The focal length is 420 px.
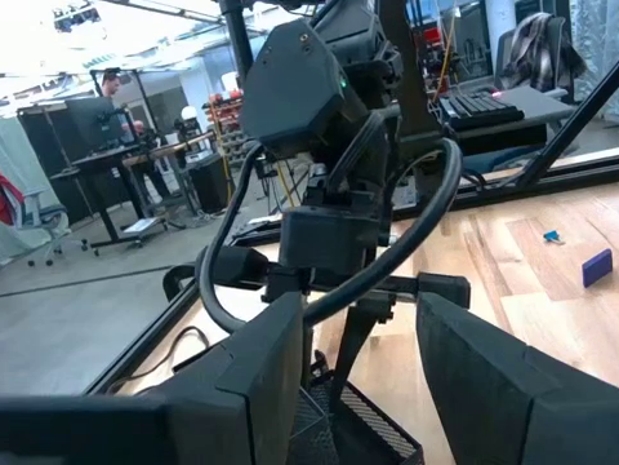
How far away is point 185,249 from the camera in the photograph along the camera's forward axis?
3.48m

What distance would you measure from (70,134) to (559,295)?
4.26m

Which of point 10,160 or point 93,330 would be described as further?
point 10,160

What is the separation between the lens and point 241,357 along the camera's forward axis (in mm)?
71

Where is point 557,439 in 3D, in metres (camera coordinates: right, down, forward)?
(0.031, 0.026, 0.051)

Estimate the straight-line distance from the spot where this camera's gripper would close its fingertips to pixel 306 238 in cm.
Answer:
13.6

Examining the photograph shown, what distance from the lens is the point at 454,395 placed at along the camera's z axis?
8.1 centimetres

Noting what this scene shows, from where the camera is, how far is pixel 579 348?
1.041ft

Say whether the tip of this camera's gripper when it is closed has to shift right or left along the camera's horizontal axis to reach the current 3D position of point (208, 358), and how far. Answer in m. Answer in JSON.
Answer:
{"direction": "left", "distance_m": 0.031}

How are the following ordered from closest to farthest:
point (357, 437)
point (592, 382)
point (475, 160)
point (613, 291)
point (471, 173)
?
point (592, 382) < point (357, 437) < point (613, 291) < point (471, 173) < point (475, 160)

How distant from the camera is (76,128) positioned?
371.2 cm

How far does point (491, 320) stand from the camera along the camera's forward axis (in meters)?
0.38

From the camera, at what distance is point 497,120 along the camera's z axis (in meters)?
0.84

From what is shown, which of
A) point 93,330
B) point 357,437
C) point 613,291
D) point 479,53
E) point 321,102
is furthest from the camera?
point 479,53

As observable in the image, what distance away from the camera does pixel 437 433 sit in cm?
28.5

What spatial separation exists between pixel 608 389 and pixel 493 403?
0.02 m

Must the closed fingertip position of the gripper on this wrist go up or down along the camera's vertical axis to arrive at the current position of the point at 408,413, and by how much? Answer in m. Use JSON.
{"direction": "down", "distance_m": 0.116}

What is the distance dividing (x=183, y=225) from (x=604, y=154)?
3.80 m

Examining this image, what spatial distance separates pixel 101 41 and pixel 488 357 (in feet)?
16.82

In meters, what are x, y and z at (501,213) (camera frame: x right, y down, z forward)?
(0.275, -0.027, 0.590)

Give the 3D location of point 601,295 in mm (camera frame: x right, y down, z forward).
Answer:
(269, 58, 373)

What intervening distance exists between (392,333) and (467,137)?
58.2 centimetres

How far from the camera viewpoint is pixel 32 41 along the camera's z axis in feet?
13.65

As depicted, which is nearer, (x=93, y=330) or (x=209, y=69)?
(x=93, y=330)

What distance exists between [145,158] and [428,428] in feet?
12.56

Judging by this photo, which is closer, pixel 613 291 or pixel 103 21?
pixel 613 291

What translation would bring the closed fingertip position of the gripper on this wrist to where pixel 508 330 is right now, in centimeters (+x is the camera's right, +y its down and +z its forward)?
(16.2, 6.6, 25.1)
